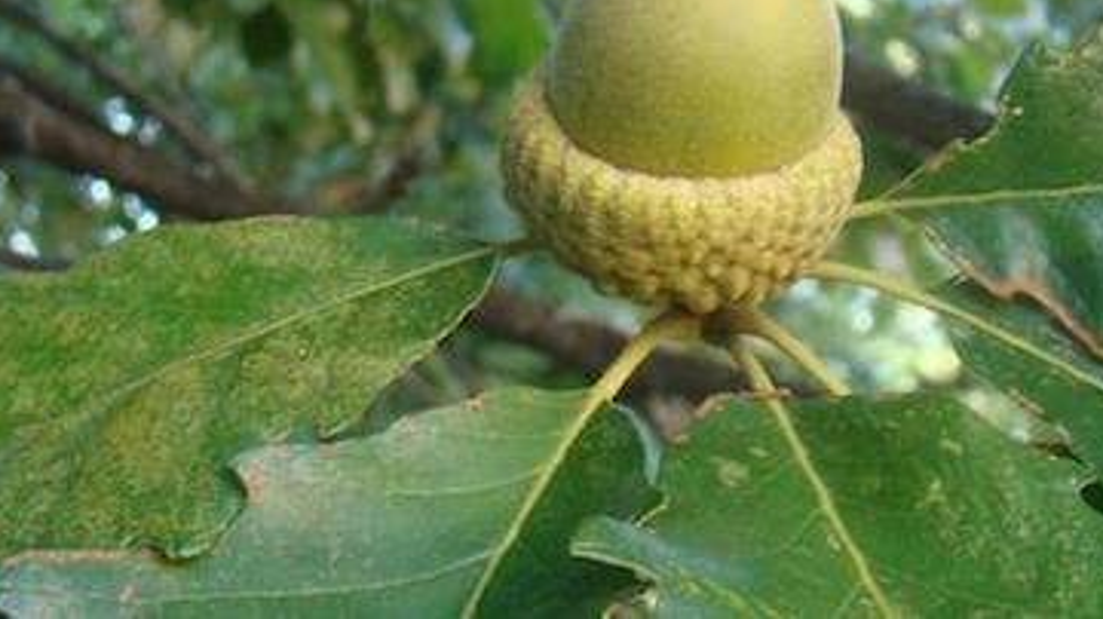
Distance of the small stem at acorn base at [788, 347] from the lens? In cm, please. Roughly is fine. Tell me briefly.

20 centimetres.

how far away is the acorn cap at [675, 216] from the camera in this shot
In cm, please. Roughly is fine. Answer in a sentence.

It's 20 centimetres away.

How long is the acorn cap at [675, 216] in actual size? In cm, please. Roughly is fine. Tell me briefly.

Maybe 2 centimetres.

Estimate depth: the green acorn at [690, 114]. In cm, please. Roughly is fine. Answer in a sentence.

It's roughly 20 centimetres from the lens.

